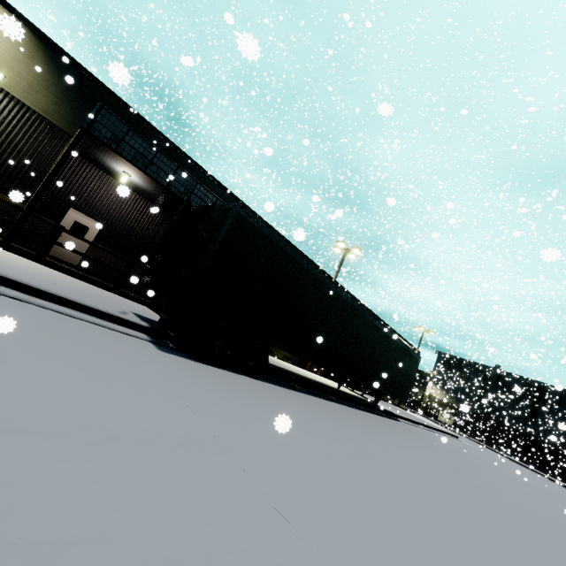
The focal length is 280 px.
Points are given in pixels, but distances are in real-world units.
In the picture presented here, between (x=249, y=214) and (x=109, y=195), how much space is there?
11601 mm

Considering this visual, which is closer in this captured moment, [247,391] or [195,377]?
[195,377]

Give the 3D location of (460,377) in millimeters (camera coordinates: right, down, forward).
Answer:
(41823, 22215, 66750)

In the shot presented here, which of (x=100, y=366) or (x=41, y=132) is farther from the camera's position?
(x=41, y=132)

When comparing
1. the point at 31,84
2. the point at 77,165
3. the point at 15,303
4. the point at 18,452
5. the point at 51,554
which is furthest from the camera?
the point at 77,165

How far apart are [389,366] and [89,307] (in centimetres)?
1301

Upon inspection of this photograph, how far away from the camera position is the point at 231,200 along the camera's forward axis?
17.3 m

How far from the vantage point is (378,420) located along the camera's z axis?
39.9ft

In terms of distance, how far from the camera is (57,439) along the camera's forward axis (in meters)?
1.94

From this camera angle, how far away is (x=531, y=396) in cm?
5734

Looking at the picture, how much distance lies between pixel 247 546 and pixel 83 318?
5451 millimetres

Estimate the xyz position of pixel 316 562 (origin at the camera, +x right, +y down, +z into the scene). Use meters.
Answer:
(0.22, 1.89, 1.92)

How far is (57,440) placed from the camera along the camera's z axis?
76.3 inches

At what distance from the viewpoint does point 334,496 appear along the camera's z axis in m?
3.03

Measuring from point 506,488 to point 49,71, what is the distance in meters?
22.8

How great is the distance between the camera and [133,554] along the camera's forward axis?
1400 millimetres

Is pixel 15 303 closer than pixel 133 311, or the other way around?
pixel 15 303

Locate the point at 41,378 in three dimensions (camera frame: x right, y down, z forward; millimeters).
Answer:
(-2262, 897, 2646)

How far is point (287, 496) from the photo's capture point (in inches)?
102

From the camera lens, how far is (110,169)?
44.6ft

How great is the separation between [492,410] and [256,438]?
252 feet

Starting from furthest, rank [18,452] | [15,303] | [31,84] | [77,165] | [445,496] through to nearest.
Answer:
[77,165]
[31,84]
[445,496]
[15,303]
[18,452]

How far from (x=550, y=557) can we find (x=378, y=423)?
6892mm
